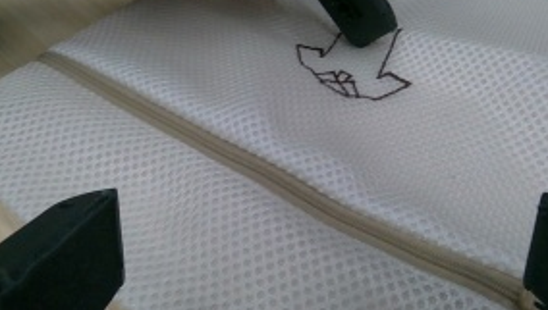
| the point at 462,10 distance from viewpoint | 24.0 cm. |
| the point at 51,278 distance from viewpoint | 6.5 cm. |
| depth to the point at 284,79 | 21.8 cm. |
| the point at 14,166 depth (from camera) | 18.8 cm. |
